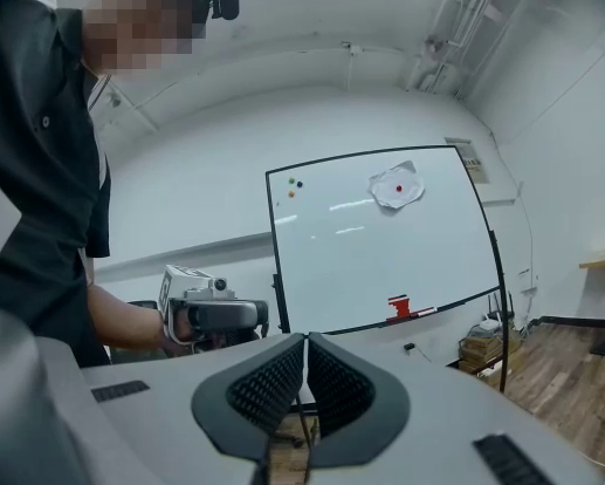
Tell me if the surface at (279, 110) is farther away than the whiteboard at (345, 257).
Yep
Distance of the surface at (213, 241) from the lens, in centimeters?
133.6cm
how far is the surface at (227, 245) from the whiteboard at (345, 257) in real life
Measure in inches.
38.0in
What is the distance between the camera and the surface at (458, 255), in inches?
28.5in
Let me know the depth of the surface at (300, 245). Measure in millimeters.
854mm
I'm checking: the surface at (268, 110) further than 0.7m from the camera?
Yep
